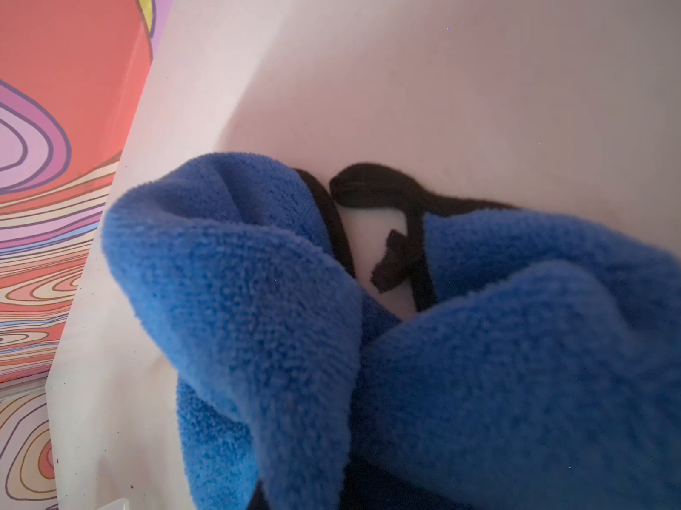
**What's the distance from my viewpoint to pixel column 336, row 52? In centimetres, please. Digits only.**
13

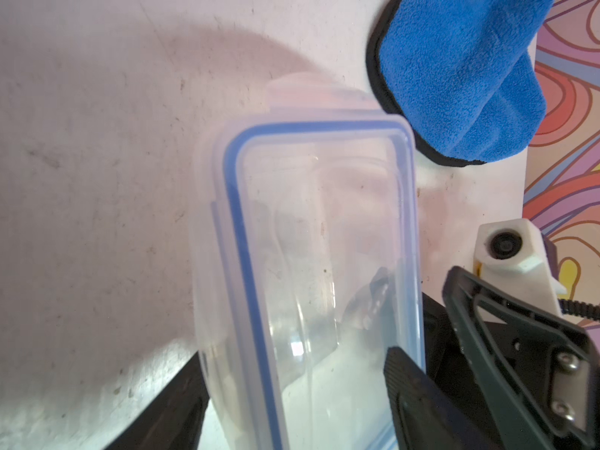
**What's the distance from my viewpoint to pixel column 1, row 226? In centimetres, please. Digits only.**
8

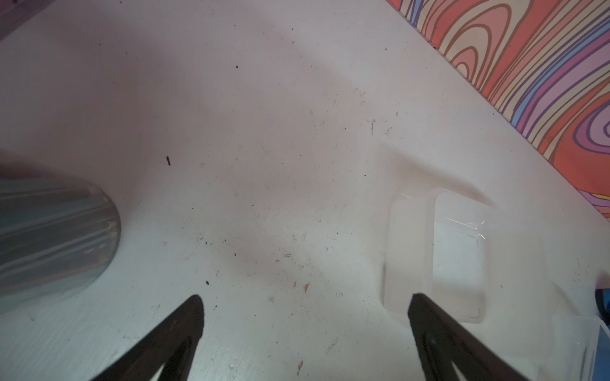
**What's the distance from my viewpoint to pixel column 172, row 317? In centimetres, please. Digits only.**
8

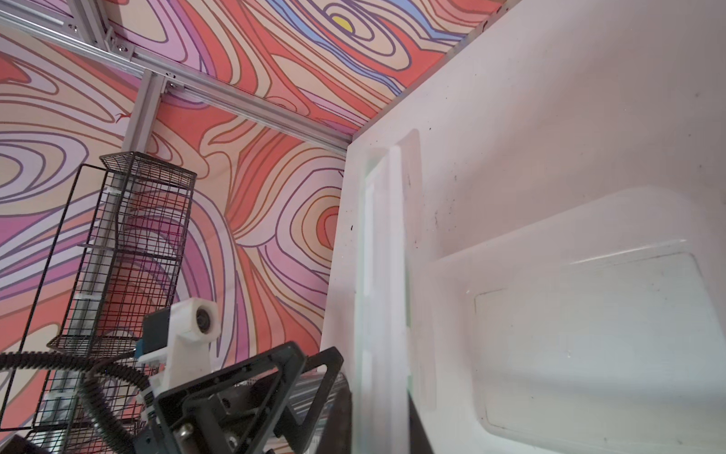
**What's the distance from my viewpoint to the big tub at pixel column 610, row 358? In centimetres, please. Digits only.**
19

